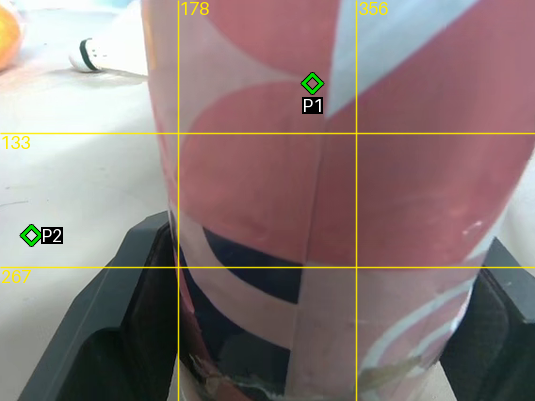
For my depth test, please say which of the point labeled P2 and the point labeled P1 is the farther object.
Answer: It would be the point labeled P2.
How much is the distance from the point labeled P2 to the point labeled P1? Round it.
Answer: Around 5 inches, point to point.
